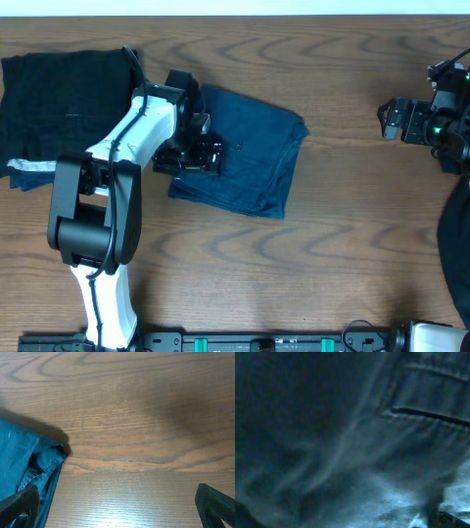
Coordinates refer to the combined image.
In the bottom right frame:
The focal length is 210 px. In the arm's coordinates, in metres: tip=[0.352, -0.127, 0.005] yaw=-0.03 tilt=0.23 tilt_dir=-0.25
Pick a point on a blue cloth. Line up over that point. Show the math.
Blue cloth: at (338, 448)
Where the gripper would land: (330, 518)
Gap right in the picture ≈ 0.004 m
Gap up in the picture ≈ 0.036 m
Picture right, in the arm's axes = (cos(yaw), sin(yaw)) = (cos(-0.03), sin(-0.03)) = (1.000, -0.030)
Picture up, in the arm's axes = (-sin(yaw), cos(yaw)) = (0.030, 1.000)
Move = gap right * picture right + gap up * picture up = 0.004 * (1.000, -0.030) + 0.036 * (0.030, 1.000) = (0.005, 0.036) m
Goal = tip + move = (0.352, -0.127) + (0.005, 0.036) = (0.357, -0.091) m
Length of the move = sqrt(0.005^2 + 0.036^2) = 0.036 m
Lined up before the move (within 0.02 m)? 0.036 >= 0.02, so no
